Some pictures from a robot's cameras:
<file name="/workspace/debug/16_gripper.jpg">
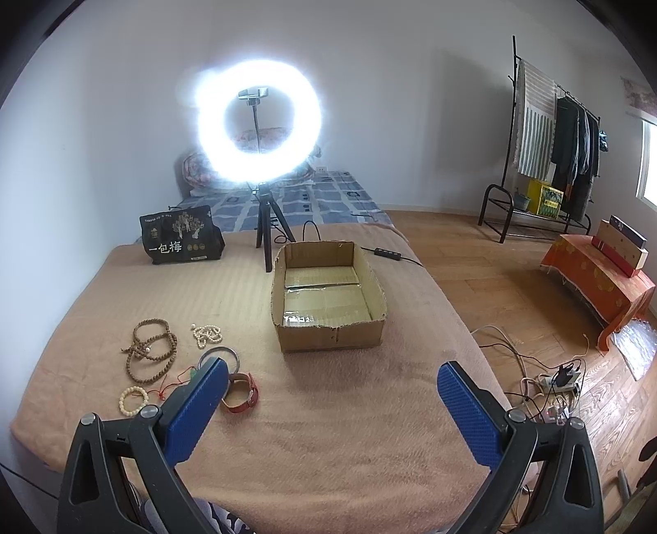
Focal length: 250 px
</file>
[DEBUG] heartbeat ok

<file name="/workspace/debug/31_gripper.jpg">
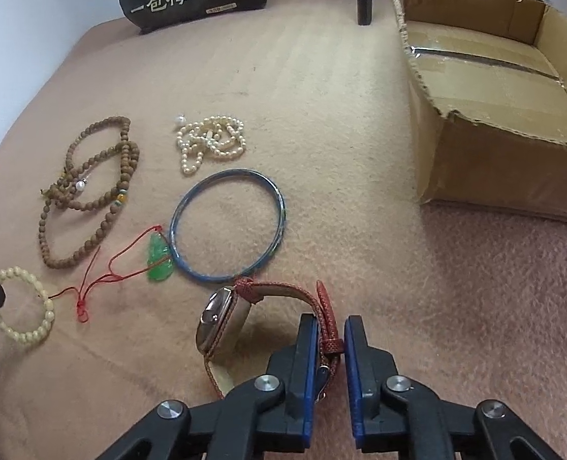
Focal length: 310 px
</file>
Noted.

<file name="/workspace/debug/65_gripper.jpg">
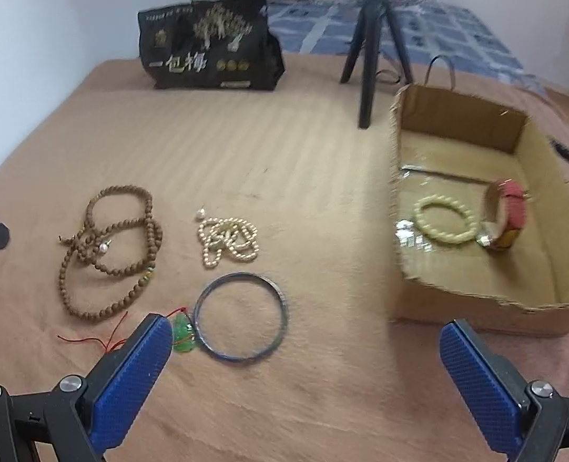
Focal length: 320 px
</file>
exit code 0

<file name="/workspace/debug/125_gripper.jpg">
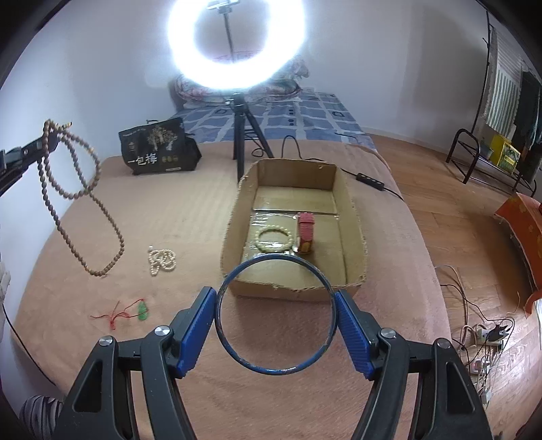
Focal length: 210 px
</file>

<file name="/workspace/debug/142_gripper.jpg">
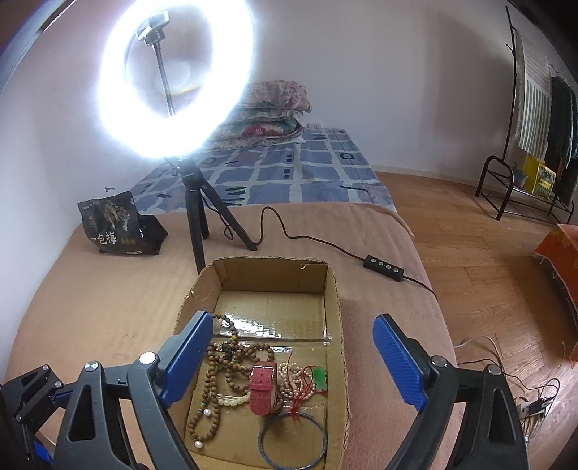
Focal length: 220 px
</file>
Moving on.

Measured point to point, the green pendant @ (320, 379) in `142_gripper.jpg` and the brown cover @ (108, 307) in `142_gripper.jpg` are 38 cm apart.
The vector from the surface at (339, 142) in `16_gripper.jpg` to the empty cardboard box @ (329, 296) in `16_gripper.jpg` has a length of 149 cm.
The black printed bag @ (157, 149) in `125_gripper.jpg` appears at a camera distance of 45 cm.
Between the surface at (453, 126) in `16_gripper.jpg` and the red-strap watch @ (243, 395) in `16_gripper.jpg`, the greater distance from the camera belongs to the surface at (453, 126) in `16_gripper.jpg`.
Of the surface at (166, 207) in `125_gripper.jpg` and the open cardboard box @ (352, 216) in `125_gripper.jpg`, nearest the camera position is the open cardboard box @ (352, 216) in `125_gripper.jpg`.
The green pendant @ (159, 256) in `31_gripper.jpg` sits 17 cm from the camera.
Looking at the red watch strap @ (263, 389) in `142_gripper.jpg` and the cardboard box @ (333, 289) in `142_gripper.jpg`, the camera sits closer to the red watch strap.
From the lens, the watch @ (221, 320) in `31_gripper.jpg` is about 12 cm away.
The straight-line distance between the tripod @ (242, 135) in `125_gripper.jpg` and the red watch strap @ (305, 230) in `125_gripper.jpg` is 26 cm.
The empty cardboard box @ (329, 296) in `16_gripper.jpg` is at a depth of 49 cm.
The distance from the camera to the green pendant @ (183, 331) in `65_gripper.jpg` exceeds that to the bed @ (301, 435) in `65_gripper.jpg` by 5 cm.
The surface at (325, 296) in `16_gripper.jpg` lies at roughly 49 cm from the camera.
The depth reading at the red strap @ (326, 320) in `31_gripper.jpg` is 11 cm.
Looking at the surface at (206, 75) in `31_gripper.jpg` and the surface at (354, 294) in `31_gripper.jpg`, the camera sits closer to the surface at (354, 294) in `31_gripper.jpg`.
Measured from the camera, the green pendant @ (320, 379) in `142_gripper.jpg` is 22 cm away.
